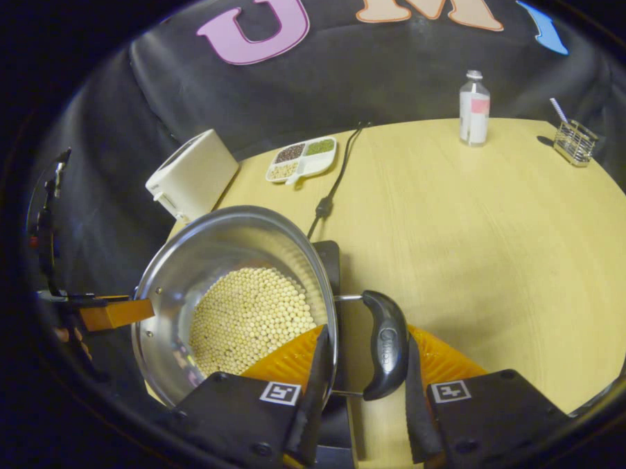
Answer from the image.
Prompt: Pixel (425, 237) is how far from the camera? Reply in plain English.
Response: From the lens, pixel (425, 237) is about 283 millimeters away.

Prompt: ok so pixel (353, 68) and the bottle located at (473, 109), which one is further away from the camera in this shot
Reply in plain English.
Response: Checking pixel (353, 68) against the bottle located at (473, 109), the farther from the camera turns out to be pixel (353, 68).

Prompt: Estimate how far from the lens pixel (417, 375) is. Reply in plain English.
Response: Along the camera's viewing axis, pixel (417, 375) is 74 millimeters out.

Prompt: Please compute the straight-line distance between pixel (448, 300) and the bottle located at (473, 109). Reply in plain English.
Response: The vector from pixel (448, 300) to the bottle located at (473, 109) has a length of 400 millimeters.

